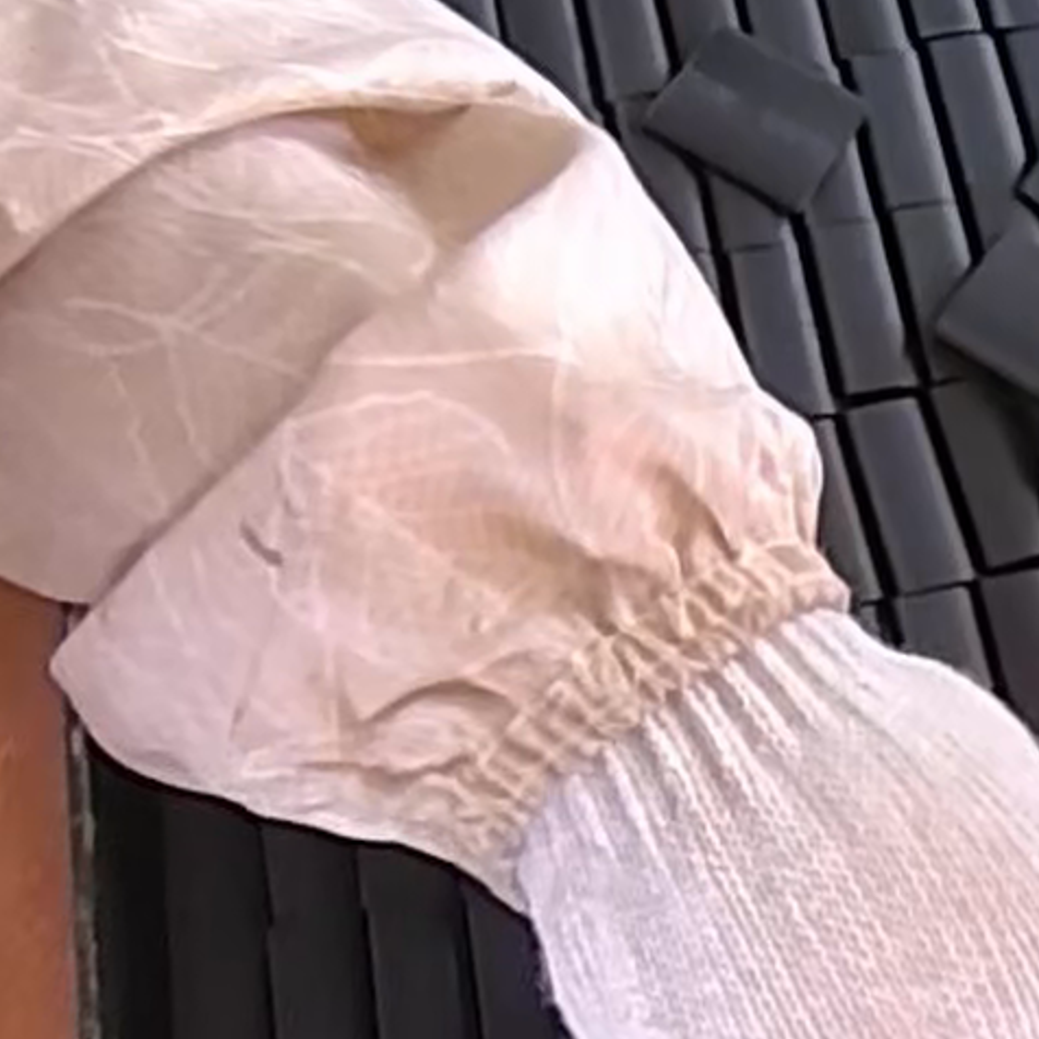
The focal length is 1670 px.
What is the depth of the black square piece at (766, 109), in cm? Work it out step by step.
Edges: (678, 70), (838, 163)
True size ≈ 3.4 cm
Size in pixels = √((838 − 678)² + (163 − 70)²) = 185 px
Depth = focal length × true size / size in pixels = 1670 × 3.4 / 185 = 30.7 cm
